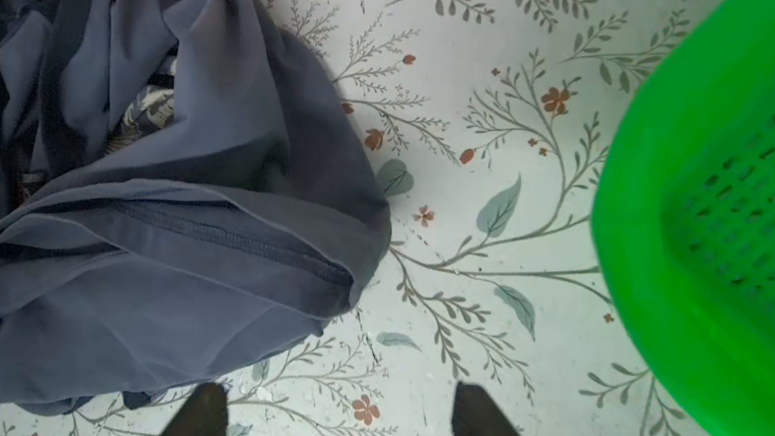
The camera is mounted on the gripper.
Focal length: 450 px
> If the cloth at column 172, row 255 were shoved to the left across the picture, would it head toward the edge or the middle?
the edge
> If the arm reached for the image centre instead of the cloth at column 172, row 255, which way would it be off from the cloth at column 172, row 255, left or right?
right
